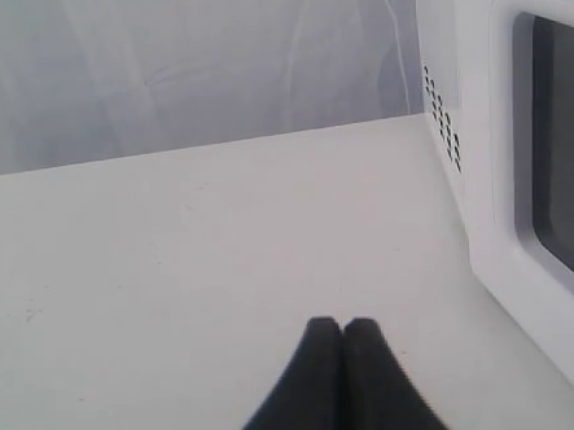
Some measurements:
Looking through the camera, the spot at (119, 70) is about twenty-five inches away.
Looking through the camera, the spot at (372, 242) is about seventeen inches away.
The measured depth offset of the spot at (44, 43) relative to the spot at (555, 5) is seventeen inches.
